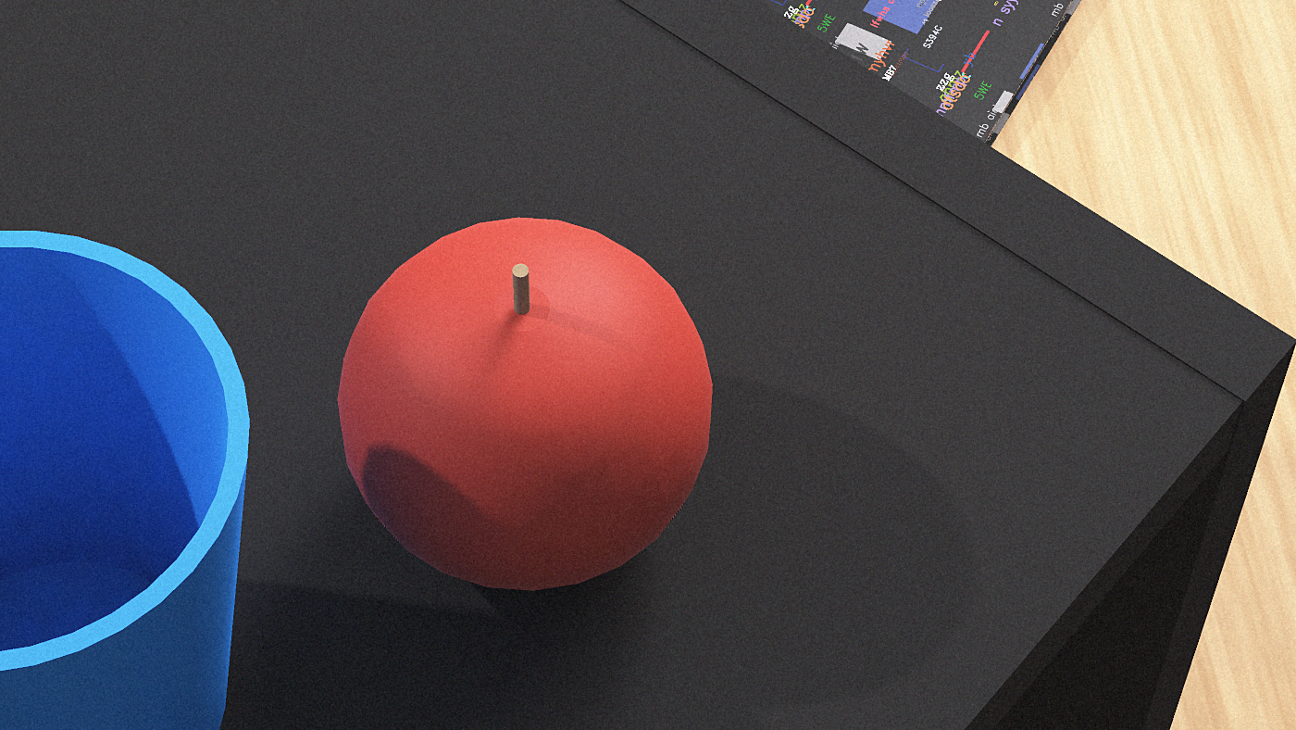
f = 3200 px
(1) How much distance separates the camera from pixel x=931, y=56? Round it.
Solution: 97 cm
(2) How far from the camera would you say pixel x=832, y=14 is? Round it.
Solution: 98 cm
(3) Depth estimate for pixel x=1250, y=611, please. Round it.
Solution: 88 cm
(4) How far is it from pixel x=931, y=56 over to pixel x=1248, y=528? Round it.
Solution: 18 cm
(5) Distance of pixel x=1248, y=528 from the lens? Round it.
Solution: 90 cm
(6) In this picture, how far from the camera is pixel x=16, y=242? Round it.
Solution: 47 cm
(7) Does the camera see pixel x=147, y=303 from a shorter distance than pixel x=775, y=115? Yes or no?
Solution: Yes
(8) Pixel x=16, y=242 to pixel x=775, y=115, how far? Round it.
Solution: 16 cm
